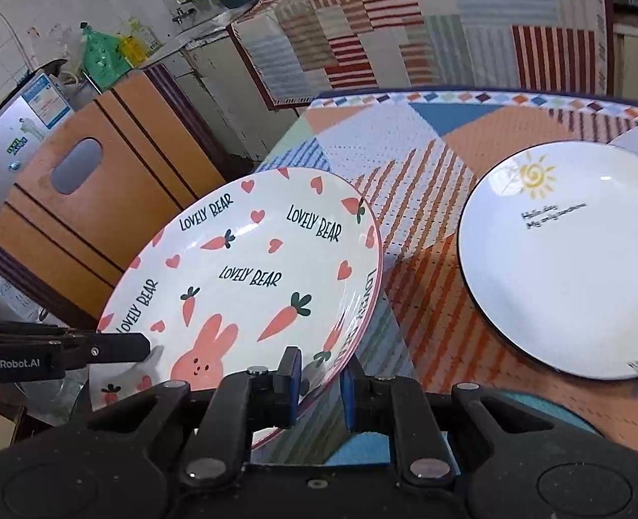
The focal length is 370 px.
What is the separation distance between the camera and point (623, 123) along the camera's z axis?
0.28 meters

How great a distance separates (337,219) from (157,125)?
1.536 feet

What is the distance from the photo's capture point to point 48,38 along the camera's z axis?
147.0 cm

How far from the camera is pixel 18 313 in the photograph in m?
1.20

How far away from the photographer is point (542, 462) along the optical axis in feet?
0.17

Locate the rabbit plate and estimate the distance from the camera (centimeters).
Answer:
[251,277], 21.3 centimeters

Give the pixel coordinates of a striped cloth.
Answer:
[424,23]

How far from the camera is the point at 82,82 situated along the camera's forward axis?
171.5cm

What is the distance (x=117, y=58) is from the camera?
5.988 ft

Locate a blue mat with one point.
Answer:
(548, 407)

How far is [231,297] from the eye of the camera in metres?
0.21

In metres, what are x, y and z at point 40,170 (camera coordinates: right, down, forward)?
(-0.407, -0.136, 0.439)

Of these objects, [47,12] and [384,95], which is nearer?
[384,95]

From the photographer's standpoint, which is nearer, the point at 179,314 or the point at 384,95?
the point at 179,314

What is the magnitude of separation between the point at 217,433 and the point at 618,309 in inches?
9.97

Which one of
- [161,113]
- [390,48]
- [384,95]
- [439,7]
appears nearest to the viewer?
[384,95]

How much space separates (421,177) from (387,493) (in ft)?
1.09

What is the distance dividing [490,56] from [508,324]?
3.496ft

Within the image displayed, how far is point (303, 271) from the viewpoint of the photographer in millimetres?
196

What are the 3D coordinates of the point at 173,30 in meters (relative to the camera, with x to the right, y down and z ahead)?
(-0.912, -1.450, 1.957)
